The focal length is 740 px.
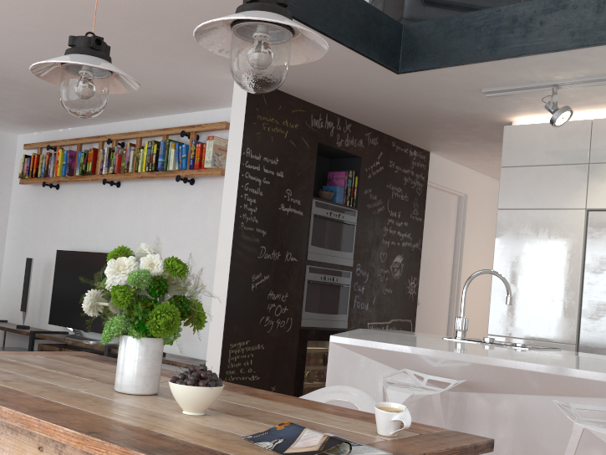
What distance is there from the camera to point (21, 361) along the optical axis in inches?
104

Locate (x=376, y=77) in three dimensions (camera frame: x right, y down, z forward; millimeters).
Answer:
(473, -966, 4819)

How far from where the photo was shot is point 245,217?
507 centimetres

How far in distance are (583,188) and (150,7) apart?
10.0 feet

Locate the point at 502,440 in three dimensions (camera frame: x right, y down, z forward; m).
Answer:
(0.89, 0.95, 3.30)

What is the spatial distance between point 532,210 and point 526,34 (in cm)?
152

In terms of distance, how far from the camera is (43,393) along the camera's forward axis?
200 centimetres

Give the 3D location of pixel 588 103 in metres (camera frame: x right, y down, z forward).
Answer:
(1.89, -0.82, 4.97)

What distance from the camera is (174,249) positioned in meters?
6.18

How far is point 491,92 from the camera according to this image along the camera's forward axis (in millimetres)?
4848

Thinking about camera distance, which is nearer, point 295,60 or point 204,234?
point 295,60

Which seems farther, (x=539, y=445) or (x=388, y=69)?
(x=388, y=69)

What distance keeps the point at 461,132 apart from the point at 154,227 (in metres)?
2.71

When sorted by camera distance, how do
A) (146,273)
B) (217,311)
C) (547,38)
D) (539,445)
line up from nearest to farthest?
(146,273) < (539,445) < (547,38) < (217,311)

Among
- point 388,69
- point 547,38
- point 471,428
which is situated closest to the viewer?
point 471,428

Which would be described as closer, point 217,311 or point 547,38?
point 547,38

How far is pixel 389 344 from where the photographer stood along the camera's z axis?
3.64 m

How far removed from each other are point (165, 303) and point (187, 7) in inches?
84.4

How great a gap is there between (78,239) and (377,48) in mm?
3879

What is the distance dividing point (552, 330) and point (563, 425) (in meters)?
2.05

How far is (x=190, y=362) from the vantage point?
5.51 metres

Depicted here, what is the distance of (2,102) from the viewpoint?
6543 mm

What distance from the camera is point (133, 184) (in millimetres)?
6649
